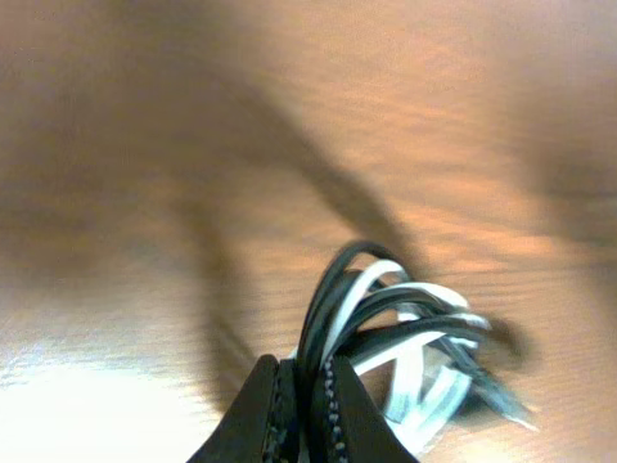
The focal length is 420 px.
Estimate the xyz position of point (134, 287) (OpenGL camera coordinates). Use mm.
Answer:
(-62, -20, -149)

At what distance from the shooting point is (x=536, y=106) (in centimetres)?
25.5

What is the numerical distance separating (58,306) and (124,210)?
3.8cm

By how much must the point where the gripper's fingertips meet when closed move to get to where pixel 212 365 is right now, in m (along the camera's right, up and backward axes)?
(-0.036, -0.019, -0.067)

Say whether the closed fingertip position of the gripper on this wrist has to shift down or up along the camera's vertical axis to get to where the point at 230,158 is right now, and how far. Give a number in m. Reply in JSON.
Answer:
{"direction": "up", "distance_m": 0.062}

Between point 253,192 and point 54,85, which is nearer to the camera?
point 54,85

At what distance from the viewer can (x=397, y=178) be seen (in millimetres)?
205

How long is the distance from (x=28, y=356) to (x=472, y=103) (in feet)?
0.76

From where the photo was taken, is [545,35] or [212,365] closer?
[212,365]

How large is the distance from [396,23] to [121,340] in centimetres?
18.6

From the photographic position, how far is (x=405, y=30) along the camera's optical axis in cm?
20.5

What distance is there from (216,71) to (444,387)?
7.02 inches

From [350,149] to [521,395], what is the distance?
18.6 cm

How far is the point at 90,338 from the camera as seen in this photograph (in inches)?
5.59

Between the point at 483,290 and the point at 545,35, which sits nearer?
the point at 483,290

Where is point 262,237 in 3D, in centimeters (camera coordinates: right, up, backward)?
(-1.9, -0.2, -17.1)

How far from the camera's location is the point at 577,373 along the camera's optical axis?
11.02 inches

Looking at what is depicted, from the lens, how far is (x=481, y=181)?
232 mm

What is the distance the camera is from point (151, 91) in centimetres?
15.0

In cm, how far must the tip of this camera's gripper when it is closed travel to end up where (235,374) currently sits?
8.0

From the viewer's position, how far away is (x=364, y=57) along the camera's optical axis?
194 millimetres

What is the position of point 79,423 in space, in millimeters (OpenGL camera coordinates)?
(-78, -66, -141)

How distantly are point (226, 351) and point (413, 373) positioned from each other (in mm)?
89

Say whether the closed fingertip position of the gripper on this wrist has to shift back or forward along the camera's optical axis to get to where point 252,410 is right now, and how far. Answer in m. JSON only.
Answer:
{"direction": "back", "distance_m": 0.027}

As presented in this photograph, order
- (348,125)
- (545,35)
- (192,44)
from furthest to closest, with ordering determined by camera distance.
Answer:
(545,35)
(348,125)
(192,44)

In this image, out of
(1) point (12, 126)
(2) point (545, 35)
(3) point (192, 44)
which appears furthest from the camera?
(2) point (545, 35)

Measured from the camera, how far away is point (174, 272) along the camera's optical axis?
155 millimetres
